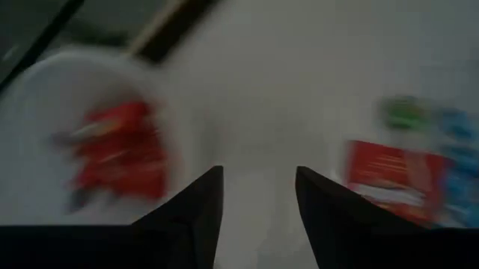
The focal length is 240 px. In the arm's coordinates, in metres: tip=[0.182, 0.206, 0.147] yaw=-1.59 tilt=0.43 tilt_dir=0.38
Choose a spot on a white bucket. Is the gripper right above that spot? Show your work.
White bucket: pixel (89, 97)
Where the gripper would land: (276, 161)
Offset right in the image ≈ -0.154 m
Offset up in the image ≈ 0.057 m
Image right, in the arm's axes = (cos(yaw), sin(yaw)) = (cos(-1.59), sin(-1.59)) = (-0.019, -1.000)
Image up, in the arm's axes = (-sin(yaw), cos(yaw)) = (1.000, -0.019)
Move = offset right × image right + offset up × image up = -0.154 × (-0.019, -1.000) + 0.057 × (1.000, -0.019) = (0.060, 0.153) m
Goal = tip + move = (0.182, 0.206) + (0.060, 0.153) = (0.242, 0.359) m
Distance to move = √(0.060² + 0.153²) = 0.164 m
Lined up (within 0.02 m)? 0.164 ≥ 0.02, so no
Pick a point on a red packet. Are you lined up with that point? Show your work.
Red packet: pixel (389, 175)
Where the gripper would land: (276, 161)
Offset right in the image ≈ 0.110 m
Offset up in the image ≈ -0.014 m
Image right, in the arm's axes = (cos(yaw), sin(yaw)) = (cos(-1.59), sin(-1.59)) = (-0.019, -1.000)
Image up, in the arm's axes = (-sin(yaw), cos(yaw)) = (1.000, -0.019)
Move = offset right × image right + offset up × image up = 0.110 × (-0.019, -1.000) + (-0.014) × (1.000, -0.019) = (-0.016, -0.110) m
Goal = tip + move = (0.182, 0.206) + (-0.016, -0.110) = (0.166, 0.096) m
Distance to move = √((-0.016)² + (-0.110)²) = 0.111 m
Lined up (within 0.02 m)? 0.111 ≥ 0.02, so no
